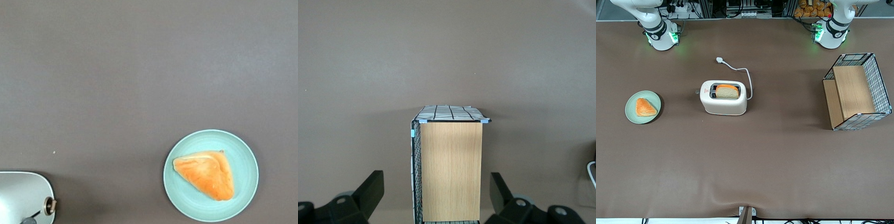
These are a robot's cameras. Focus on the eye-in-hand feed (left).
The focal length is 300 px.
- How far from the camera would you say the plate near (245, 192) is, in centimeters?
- The camera is 65.1cm from the plate near (245, 192).
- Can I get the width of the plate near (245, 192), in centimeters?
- Something like 20.4cm.
